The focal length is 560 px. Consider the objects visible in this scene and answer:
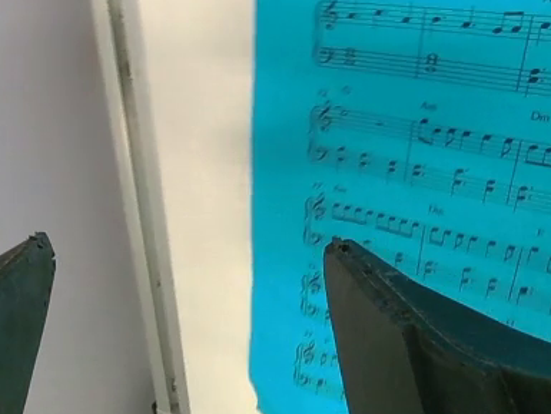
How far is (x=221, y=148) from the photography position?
0.23 meters

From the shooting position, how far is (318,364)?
0.25 meters

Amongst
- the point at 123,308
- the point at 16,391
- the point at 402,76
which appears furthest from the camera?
the point at 123,308

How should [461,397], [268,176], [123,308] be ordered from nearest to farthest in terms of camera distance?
1. [461,397]
2. [268,176]
3. [123,308]

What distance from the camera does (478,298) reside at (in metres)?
0.20

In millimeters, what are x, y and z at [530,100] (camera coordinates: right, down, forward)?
(73, -31, 167)

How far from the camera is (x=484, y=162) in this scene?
7.14 inches

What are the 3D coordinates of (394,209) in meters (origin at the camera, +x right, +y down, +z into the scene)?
(0.041, 0.001, 0.203)

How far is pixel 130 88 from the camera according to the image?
0.26 metres

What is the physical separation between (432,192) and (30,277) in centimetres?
13.1

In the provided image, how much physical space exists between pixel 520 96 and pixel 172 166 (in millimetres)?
140

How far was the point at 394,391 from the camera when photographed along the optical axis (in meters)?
0.10

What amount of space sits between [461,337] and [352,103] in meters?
0.12

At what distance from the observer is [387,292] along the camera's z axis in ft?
0.34

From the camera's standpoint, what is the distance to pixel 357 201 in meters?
0.21

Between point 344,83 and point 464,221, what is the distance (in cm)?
6.0

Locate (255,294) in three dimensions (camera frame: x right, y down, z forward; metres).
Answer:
(-0.010, 0.039, 0.254)

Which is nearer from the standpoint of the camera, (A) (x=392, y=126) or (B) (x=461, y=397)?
(B) (x=461, y=397)

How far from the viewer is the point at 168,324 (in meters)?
0.32

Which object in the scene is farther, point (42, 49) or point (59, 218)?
point (59, 218)

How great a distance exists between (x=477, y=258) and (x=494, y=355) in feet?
0.42

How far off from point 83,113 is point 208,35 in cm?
9.8

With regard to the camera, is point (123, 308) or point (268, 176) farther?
point (123, 308)
